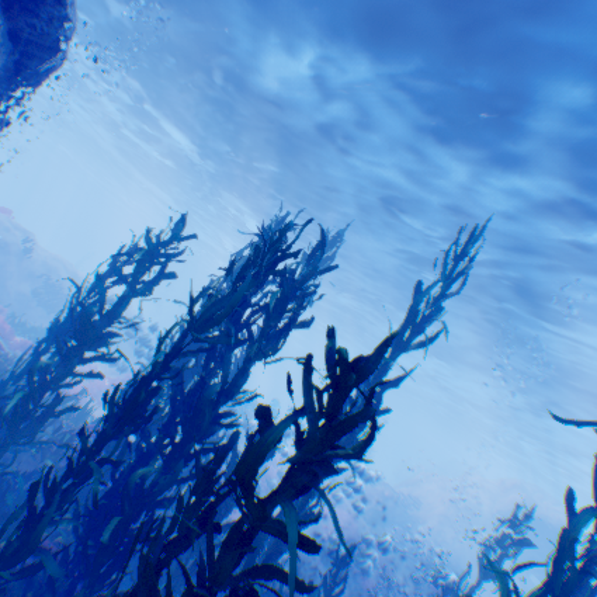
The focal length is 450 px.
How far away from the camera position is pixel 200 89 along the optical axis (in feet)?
58.9

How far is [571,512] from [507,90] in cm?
810

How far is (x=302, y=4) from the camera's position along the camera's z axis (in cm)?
1055

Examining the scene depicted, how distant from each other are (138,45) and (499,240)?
16.3m

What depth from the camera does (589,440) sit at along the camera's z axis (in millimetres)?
27928

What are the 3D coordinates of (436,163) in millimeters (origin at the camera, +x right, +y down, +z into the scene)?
(4020, -4055, 13256)

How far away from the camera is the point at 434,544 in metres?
26.8

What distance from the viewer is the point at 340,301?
35742 millimetres

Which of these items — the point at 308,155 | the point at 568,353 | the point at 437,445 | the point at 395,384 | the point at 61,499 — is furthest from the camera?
the point at 437,445

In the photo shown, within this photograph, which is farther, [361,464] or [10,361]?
[361,464]

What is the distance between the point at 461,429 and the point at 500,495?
21194 millimetres

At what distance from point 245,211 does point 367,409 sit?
91.5 ft

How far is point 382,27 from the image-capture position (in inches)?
387

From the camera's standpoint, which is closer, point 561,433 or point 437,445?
point 561,433

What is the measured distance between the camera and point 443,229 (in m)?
16.5

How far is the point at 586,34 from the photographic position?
301 inches

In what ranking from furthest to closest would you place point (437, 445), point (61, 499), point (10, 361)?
1. point (437, 445)
2. point (10, 361)
3. point (61, 499)

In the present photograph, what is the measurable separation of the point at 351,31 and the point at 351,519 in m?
23.1

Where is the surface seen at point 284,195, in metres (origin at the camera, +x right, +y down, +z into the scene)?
(-0.80, -5.47, 23.05)

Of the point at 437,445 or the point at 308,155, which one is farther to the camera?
the point at 437,445

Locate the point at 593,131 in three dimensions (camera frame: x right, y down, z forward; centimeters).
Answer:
(598, -347, 934)

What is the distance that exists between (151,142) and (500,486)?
110 feet

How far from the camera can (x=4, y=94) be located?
678cm
